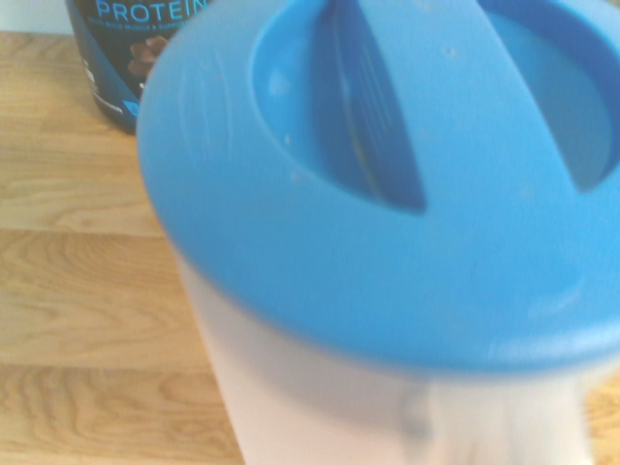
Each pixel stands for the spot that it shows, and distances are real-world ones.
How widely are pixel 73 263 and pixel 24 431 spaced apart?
116mm

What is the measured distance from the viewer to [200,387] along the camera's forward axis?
0.351m

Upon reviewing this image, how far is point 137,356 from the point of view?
36.2cm

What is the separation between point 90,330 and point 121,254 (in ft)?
0.200

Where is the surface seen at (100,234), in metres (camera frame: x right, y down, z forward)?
(-0.150, 0.006, 0.421)

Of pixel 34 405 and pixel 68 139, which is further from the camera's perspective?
pixel 68 139

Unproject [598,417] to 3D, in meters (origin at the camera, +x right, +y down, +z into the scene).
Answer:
(0.170, 0.113, 0.351)

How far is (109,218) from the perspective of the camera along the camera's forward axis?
1.414 feet

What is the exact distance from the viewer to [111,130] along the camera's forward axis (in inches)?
19.33

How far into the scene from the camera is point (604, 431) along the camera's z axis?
346 millimetres

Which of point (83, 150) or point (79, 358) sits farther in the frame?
point (83, 150)

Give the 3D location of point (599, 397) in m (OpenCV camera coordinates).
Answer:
(0.174, 0.103, 0.359)

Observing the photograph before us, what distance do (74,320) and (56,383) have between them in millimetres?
42

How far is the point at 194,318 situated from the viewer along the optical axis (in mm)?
381

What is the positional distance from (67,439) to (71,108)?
0.951 ft

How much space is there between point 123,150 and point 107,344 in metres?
0.176

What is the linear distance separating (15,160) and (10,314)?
0.144m

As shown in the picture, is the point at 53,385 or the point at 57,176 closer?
the point at 53,385

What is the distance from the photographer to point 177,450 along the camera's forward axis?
0.326m

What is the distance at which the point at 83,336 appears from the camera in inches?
14.52

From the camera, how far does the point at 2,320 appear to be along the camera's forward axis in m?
0.374
